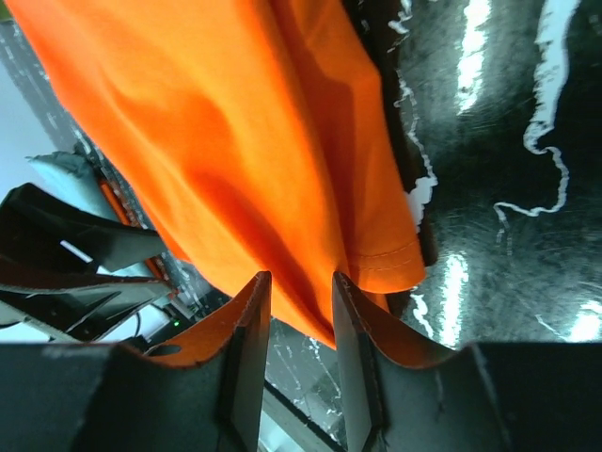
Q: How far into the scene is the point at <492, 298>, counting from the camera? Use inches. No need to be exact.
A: Close to 5 in.
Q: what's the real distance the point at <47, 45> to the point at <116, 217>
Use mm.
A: It's about 363 mm.
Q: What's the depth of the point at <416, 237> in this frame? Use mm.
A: I'd estimate 138 mm.
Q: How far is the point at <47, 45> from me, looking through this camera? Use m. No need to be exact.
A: Close to 0.20 m.
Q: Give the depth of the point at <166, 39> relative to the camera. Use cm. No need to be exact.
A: The camera is 13 cm from the point at <166, 39>.
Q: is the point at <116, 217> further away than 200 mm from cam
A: yes
